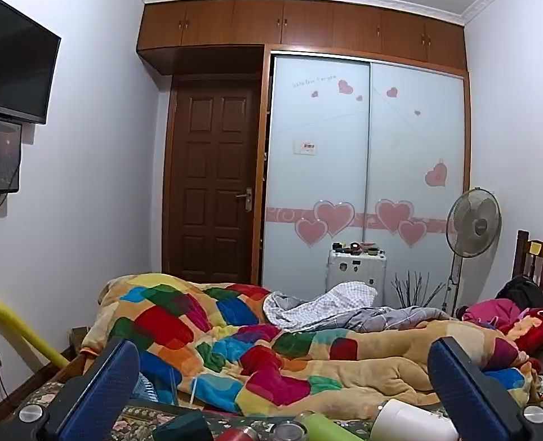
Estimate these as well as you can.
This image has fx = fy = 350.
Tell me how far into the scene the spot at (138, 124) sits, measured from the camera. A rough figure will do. 2.61 meters.
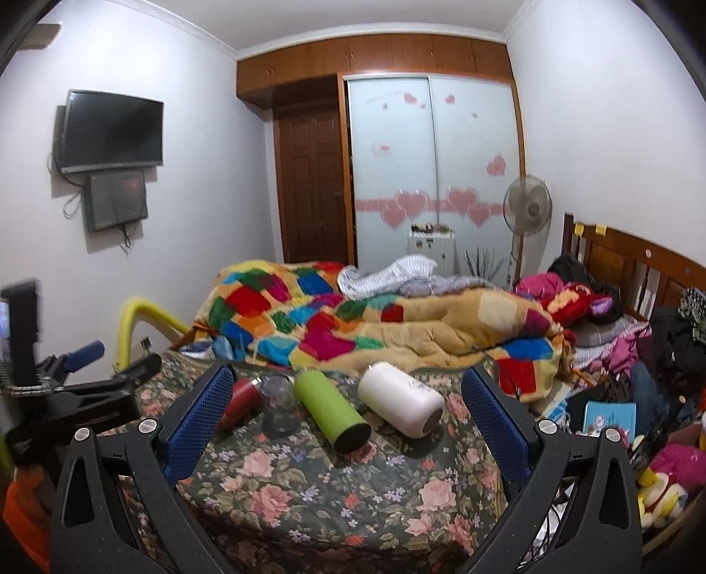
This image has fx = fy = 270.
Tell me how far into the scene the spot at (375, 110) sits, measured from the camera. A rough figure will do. 1.92 meters.
